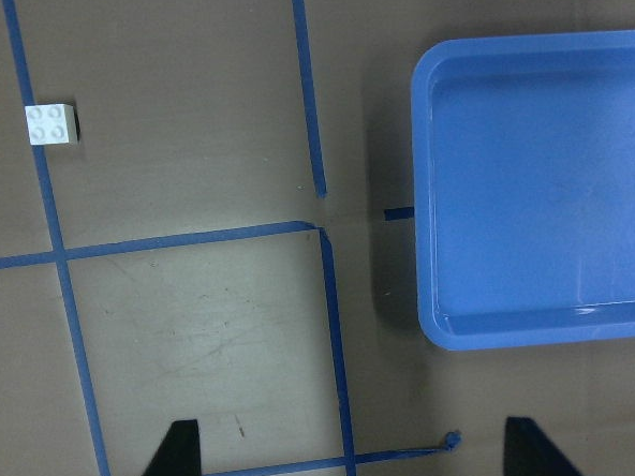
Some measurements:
[request] Using depth, how far is pixel (239, 30) from pixel (597, 61)? In millimeters, please.
[reply] Around 310 millimetres
[request] dist pixel (3, 155) to pixel (256, 420)? In millimeters, please.
[reply] Around 334 millimetres
[request] What's the depth to pixel (3, 155)? In millimeters, please.
[reply] Around 435 millimetres
[request] Find the distance between pixel (10, 192) and the camera. In millimeters, please.
[reply] Around 440 millimetres
[request] Give me the range from the camera to pixel (439, 136). In millimeters, please.
[reply] Around 446 millimetres
[request] dist pixel (10, 192) to pixel (439, 136)? In millimeters, please.
[reply] Around 384 millimetres
